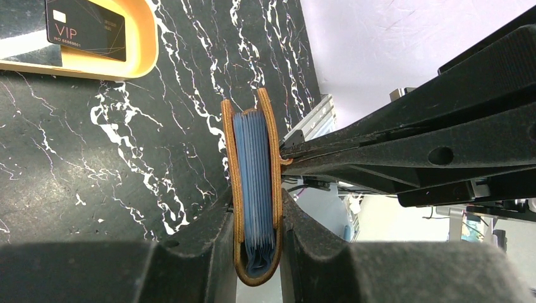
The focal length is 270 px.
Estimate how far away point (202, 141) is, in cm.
43.6
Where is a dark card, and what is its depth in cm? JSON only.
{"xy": [84, 25], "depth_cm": 28.1}
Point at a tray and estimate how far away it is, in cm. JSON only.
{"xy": [84, 64], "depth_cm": 29.1}
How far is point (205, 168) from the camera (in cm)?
44.3
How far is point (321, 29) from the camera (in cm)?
67.8
